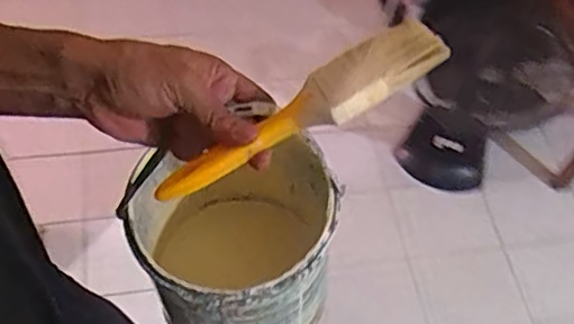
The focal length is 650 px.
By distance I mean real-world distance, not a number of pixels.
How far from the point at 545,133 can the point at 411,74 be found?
57.79 inches

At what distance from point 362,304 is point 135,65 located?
45.43 inches

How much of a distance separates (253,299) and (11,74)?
0.778ft

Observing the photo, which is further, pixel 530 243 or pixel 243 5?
pixel 243 5

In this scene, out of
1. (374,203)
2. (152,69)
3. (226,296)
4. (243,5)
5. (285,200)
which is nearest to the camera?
(152,69)

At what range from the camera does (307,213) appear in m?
0.709

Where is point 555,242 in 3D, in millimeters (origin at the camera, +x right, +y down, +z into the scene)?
(671, 201, 1602)

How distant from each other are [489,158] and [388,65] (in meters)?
1.325

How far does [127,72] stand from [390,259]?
3.962 ft

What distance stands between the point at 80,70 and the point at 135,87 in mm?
41

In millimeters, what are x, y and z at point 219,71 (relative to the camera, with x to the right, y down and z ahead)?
(-48, -64, 463)

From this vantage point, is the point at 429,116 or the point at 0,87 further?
the point at 429,116

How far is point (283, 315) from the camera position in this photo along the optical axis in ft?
1.873

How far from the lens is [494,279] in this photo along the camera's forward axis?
5.065 feet

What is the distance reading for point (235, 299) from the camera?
504 millimetres

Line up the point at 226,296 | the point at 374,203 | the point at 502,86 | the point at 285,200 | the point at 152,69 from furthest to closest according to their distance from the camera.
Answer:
1. the point at 374,203
2. the point at 502,86
3. the point at 285,200
4. the point at 226,296
5. the point at 152,69

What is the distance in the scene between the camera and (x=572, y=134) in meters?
1.770

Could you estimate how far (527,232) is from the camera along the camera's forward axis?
5.280ft

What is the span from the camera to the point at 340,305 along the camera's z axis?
1.463 metres

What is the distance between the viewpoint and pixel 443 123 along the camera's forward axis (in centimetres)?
164.2

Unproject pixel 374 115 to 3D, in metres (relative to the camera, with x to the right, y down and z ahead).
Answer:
(0.236, -0.125, 1.746)

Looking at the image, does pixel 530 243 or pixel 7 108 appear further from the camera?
pixel 530 243

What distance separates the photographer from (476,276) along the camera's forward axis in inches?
60.55
